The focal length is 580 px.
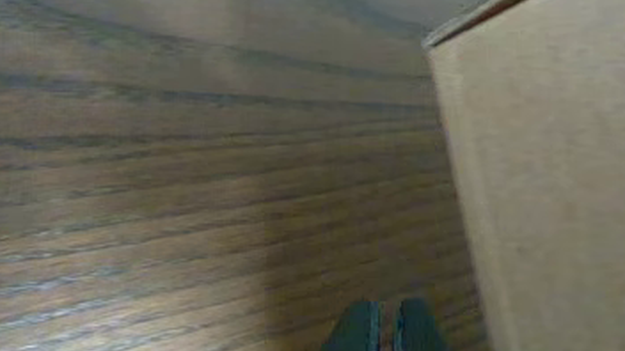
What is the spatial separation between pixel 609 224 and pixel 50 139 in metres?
0.115

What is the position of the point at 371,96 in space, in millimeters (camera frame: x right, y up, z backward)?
(20, 26, -186)

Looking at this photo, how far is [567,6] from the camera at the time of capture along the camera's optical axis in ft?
0.213

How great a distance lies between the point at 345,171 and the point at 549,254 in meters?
0.109

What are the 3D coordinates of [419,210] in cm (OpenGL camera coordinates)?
(3.7, -1.2, -19.4)

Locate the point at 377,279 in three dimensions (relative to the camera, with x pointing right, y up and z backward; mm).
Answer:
(21, -32, -182)

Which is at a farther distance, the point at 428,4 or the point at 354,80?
the point at 428,4

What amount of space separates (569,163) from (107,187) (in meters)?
0.106

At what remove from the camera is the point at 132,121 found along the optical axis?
143mm

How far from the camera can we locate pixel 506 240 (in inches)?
3.06

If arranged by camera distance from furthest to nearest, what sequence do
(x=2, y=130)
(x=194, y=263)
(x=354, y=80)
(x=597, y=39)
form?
1. (x=354, y=80)
2. (x=194, y=263)
3. (x=2, y=130)
4. (x=597, y=39)

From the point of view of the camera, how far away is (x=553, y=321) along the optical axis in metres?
0.072

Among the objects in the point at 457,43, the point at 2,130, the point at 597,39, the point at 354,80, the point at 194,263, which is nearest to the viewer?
the point at 597,39

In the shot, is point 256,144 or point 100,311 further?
point 256,144

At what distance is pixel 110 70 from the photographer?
141mm

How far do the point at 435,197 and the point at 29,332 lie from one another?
12.5 cm

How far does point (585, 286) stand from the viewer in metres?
0.066

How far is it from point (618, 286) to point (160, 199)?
0.109m

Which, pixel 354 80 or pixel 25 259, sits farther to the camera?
pixel 354 80

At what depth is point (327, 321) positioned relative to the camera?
0.170 m

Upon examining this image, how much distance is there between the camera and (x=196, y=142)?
15.2 cm

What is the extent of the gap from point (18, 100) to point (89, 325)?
0.051m

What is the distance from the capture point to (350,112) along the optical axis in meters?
0.181
